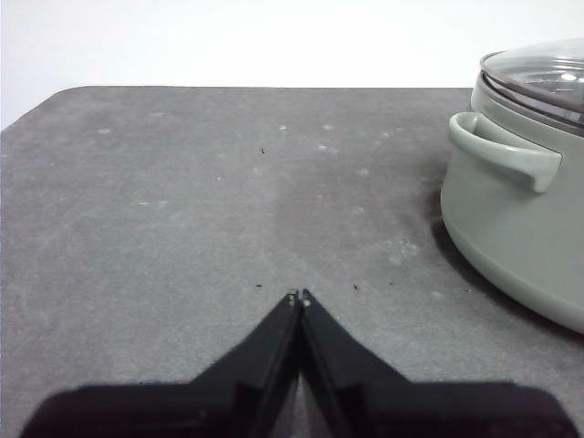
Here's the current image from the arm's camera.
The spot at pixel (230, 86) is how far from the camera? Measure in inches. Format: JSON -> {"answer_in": 29.5}
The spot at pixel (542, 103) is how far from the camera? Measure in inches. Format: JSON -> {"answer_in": 9.2}
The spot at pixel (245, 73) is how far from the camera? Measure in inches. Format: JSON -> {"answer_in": 29.3}
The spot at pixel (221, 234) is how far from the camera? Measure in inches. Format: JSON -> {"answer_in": 14.1}
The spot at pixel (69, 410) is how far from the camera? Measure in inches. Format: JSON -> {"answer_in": 2.1}
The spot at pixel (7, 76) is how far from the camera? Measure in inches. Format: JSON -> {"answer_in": 28.1}
